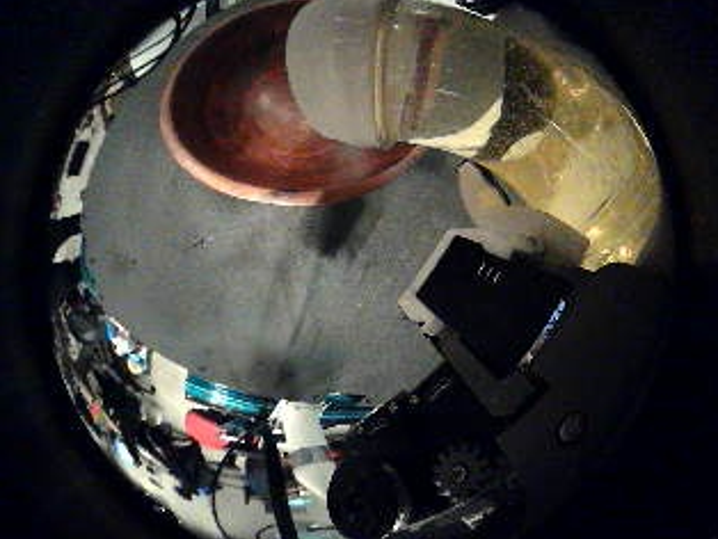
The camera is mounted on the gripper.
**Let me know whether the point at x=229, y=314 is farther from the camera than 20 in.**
No.

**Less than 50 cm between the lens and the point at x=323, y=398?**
Yes.

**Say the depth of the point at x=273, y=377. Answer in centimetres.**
Roughly 22.6 cm.

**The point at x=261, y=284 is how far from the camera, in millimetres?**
Approximately 187 mm.

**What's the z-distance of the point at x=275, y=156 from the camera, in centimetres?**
Depth: 10.2 cm.

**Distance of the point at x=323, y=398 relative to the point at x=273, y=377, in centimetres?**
approx 10.2 cm

